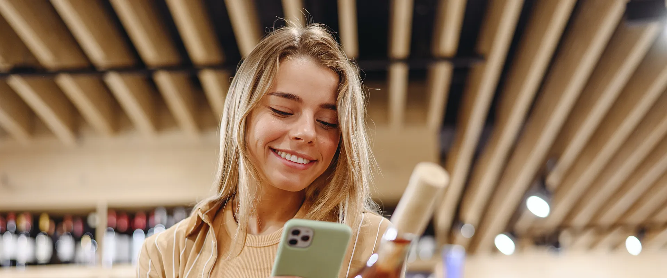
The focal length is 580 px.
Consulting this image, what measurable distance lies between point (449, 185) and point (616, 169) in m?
1.45

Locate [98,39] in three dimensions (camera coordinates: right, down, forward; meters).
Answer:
(-1.36, -0.58, 3.35)

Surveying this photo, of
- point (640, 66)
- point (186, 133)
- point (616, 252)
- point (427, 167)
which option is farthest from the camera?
point (616, 252)

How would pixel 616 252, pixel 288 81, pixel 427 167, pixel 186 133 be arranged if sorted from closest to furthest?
pixel 427 167 < pixel 288 81 < pixel 186 133 < pixel 616 252

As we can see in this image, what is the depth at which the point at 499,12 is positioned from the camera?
122 inches

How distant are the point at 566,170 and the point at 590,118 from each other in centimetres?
157

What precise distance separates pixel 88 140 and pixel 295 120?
407 centimetres

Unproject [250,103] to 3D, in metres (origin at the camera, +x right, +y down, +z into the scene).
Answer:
(-0.16, -0.07, 1.10)

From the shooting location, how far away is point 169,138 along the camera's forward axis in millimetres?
4656

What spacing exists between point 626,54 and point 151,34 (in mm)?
2734

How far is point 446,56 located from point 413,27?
71 centimetres

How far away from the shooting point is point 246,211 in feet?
3.75

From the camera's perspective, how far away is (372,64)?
349 cm

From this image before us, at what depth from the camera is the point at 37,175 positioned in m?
4.66

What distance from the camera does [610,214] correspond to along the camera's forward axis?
21.1ft

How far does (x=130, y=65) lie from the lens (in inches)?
144

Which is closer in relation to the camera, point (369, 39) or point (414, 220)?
point (414, 220)

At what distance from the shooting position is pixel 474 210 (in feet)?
19.4

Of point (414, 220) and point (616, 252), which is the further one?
point (616, 252)

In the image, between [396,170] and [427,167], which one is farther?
[396,170]

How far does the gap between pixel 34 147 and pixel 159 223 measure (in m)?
1.19

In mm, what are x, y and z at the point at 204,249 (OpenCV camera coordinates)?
(-257, 220, 1153)

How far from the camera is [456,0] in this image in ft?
9.62
